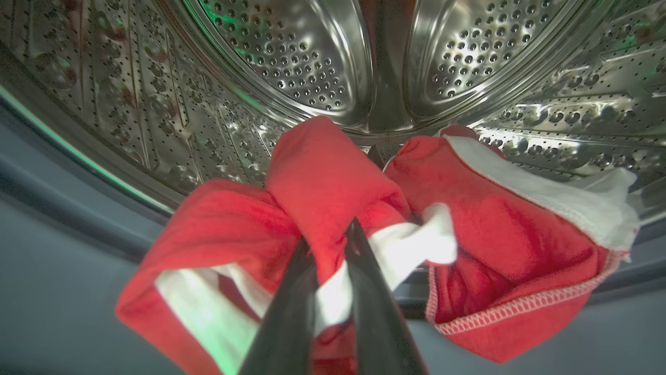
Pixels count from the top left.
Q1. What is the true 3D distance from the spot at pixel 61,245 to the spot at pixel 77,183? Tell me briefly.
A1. About 3.2cm, straight-line.

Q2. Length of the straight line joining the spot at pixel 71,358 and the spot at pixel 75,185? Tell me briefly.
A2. Just about 7.5cm.

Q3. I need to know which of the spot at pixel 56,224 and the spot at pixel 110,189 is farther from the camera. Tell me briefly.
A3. Looks like the spot at pixel 110,189.

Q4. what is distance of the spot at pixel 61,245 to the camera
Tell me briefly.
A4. Approximately 10.0cm.

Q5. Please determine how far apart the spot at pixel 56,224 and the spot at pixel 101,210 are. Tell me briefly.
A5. 1.8cm

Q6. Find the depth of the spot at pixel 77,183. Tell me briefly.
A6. It's roughly 11.5cm from the lens.

